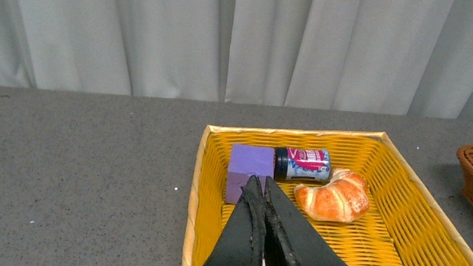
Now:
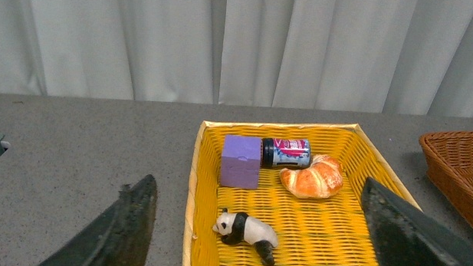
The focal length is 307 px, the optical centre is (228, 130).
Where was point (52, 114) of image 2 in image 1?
[40, 111]
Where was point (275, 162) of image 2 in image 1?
[289, 176]
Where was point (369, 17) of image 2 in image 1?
[400, 7]
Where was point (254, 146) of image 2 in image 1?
[265, 158]
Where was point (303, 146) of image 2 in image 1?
[322, 158]
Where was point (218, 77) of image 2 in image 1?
[225, 73]
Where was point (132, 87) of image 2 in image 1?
[129, 81]
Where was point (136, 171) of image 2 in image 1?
[130, 182]
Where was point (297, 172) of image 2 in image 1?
[315, 191]
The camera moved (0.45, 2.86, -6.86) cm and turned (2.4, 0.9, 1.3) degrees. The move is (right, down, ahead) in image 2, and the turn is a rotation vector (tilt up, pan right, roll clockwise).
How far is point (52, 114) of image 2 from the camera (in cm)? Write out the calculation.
In image 1: (40, 111)
Lens distortion: small
Without the rotation = (40, 111) rotated by (-2.4, -0.9, -1.3) degrees = (33, 128)
Disparity in x = 33 − 52 = -19 px
Pixels from centre = 33 − 228 = -195 px
Depth = (focal length × move right − pixels from centre × move ahead) / disparity = (307 × 0.45 − (-195) × (-6.86)) / (-19) = (138.15 − 1337.7) / (-19) = -1199.55 / (-19) = 63.1 cm
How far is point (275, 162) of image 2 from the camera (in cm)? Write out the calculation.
In image 1: (289, 176)
Lens distortion: small
Without the rotation = (289, 176) rotated by (-2.4, -0.9, -1.3) degrees = (286, 188)
Disparity in y = 188 − 162 = 26 px
Pixels from centre = 188 − 130 = 58 px
Depth = (focal length × move down − pixels from centre × move ahead) / disparity = (307 × 2.86 − 58 × (-6.86)) / 26 = (878.02 − (-397.88)) / 26 = 1275.9 / 26 = 49.1 cm
